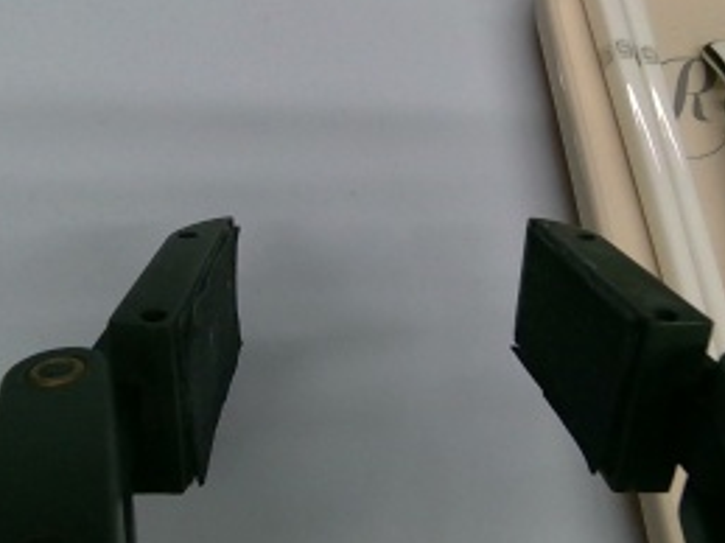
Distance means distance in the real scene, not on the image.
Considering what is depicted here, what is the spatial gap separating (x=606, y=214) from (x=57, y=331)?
0.424 ft

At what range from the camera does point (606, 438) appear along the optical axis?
0.082m

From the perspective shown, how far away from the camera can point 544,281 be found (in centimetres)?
9.7

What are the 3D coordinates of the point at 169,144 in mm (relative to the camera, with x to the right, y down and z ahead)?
(-44, -29, 137)

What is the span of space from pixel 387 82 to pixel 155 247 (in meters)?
0.072

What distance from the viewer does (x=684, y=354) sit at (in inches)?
2.99

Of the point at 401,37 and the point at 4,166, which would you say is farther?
the point at 401,37

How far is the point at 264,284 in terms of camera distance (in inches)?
5.27

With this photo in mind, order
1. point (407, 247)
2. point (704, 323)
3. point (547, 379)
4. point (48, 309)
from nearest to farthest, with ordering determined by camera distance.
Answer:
point (704, 323)
point (547, 379)
point (48, 309)
point (407, 247)

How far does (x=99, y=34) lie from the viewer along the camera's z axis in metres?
0.140

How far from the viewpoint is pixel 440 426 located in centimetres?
13.5

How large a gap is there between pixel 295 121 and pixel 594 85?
3.30 inches

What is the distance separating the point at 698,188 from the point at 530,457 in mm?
88

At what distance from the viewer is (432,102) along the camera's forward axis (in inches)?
6.18

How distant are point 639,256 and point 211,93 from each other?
11.3 centimetres

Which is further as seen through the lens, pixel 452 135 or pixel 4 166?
pixel 452 135

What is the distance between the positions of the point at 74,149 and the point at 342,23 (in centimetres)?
7.4

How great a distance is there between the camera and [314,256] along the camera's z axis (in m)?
0.138

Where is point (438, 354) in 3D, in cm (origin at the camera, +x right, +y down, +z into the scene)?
(1.7, 1.9, 13.9)

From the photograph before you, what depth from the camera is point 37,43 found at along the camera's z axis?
13.6 cm

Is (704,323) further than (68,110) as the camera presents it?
No

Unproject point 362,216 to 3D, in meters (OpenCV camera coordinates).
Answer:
(0.000, -0.013, 0.144)

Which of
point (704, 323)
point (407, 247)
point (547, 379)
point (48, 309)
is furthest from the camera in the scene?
point (407, 247)
